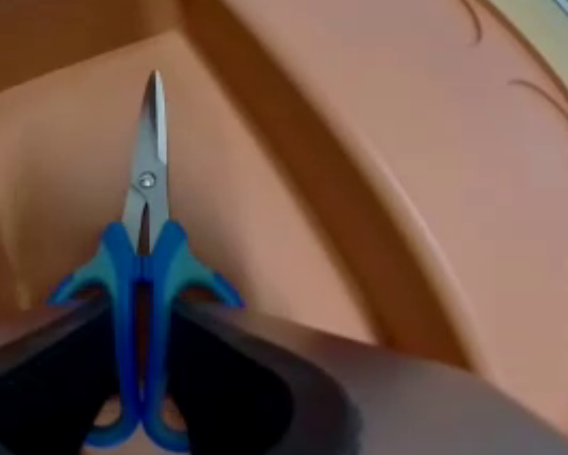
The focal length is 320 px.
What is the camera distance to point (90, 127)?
4.94 inches

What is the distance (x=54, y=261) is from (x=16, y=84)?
98 mm

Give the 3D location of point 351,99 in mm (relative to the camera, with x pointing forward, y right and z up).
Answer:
(98, 22, 37)

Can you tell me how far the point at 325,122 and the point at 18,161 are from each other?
13.2 centimetres

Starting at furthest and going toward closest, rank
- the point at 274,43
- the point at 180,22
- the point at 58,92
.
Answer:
1. the point at 180,22
2. the point at 58,92
3. the point at 274,43

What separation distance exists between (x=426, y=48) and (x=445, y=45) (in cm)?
1.3

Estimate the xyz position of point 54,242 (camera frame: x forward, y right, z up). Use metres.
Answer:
(0.112, -0.092, -0.011)

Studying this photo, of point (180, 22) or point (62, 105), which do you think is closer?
point (62, 105)

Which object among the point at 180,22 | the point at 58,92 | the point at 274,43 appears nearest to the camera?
the point at 274,43

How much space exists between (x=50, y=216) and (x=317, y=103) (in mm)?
114

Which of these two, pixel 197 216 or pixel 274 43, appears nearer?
pixel 274 43

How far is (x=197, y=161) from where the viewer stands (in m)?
0.138

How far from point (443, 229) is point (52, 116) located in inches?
6.43

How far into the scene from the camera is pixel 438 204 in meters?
0.098

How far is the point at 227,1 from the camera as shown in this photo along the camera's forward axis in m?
0.098

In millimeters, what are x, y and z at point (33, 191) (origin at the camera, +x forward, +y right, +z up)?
(111, -107, 11)

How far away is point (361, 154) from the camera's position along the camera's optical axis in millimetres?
95

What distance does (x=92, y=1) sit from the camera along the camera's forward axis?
0.103 m

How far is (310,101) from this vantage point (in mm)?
96

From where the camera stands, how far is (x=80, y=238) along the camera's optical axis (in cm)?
11.6

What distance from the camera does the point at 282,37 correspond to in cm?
9.8

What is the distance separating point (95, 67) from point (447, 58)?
0.539 ft
